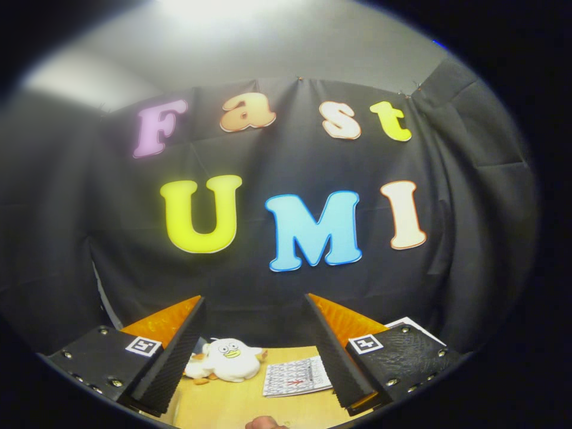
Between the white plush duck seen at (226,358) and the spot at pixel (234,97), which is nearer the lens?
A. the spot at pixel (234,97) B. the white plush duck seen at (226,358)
B
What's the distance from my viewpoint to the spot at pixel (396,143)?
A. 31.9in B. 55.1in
A
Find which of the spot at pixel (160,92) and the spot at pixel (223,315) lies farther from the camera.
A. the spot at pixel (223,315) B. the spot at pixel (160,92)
B
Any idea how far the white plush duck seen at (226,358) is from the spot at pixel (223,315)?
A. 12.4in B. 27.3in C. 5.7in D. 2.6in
A
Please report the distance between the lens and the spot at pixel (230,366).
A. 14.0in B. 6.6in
A
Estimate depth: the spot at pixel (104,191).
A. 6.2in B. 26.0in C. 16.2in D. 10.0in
B
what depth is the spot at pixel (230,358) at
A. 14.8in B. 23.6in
A
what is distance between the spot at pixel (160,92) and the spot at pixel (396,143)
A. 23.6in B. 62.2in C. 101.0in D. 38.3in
C
